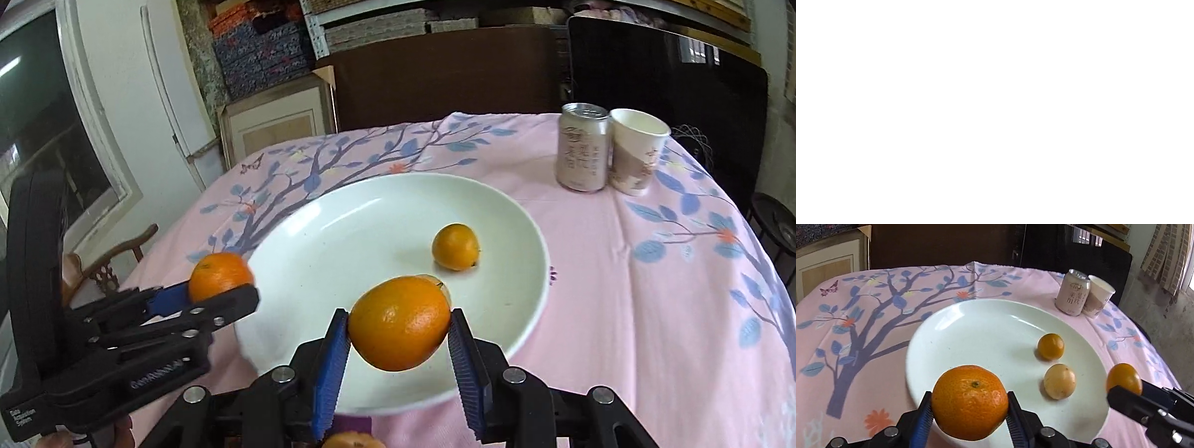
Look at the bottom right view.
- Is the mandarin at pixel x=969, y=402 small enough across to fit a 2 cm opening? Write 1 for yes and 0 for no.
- 0
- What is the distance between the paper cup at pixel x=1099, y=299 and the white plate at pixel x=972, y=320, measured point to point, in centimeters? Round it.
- Approx. 30 cm
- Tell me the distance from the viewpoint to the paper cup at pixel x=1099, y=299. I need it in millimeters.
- Approx. 329 mm
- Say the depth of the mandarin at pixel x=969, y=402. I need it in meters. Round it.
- Approx. 0.09 m
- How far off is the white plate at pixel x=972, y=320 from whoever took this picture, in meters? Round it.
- Approx. 0.28 m
